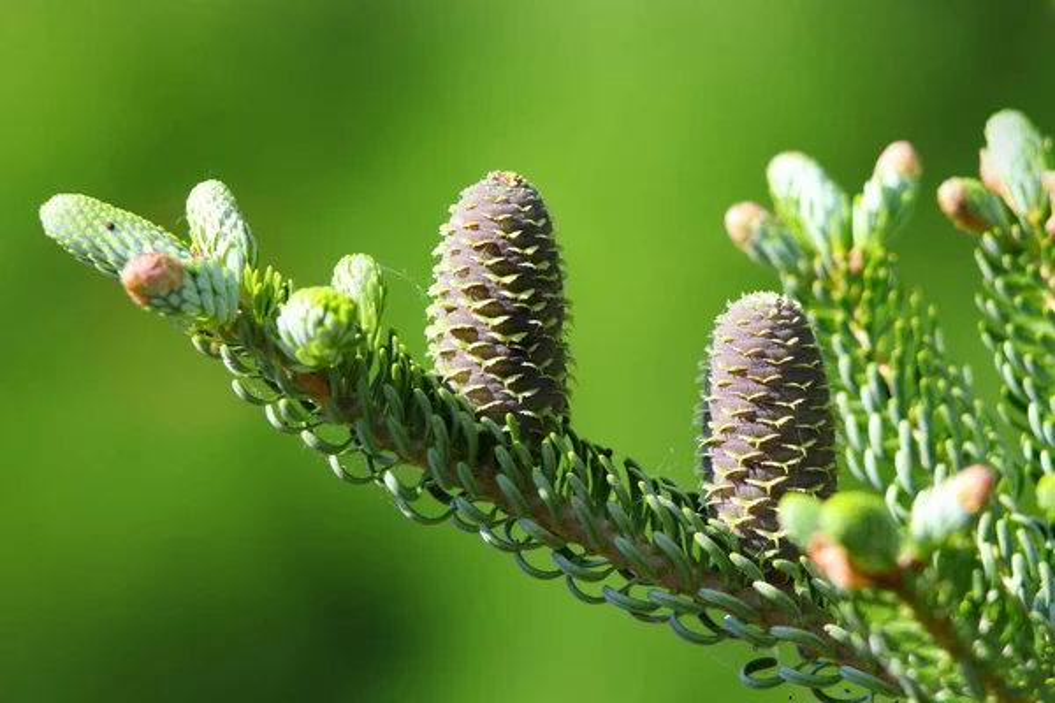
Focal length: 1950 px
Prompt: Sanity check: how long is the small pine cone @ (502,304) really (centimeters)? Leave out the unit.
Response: 5

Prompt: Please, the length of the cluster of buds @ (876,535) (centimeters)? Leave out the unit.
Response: 3

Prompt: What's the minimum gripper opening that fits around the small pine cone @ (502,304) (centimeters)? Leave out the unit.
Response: 3

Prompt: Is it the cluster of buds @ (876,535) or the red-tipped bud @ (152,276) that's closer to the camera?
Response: cluster of buds

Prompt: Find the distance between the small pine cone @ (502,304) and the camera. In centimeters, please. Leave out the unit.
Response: 40

